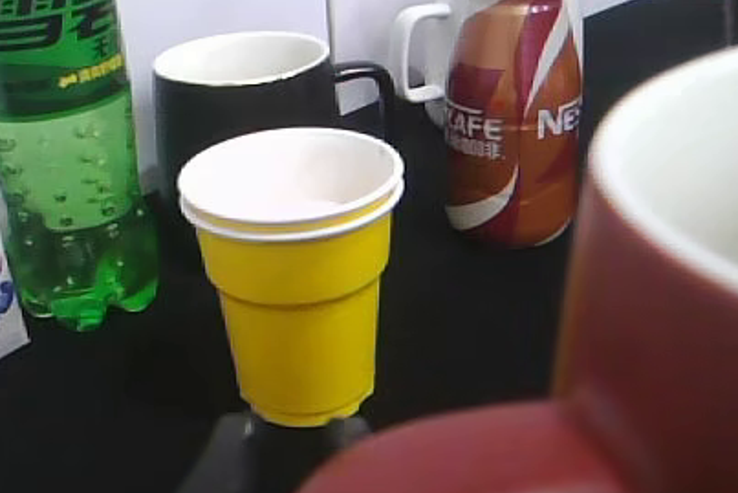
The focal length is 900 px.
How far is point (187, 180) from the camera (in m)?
0.278
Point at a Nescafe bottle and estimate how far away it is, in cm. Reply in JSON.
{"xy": [513, 83], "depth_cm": 36.3}
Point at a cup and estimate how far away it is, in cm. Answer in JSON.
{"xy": [297, 325], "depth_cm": 28.0}
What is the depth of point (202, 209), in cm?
26.4
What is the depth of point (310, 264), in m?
0.267
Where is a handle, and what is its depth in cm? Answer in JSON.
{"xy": [411, 15], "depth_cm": 49.4}
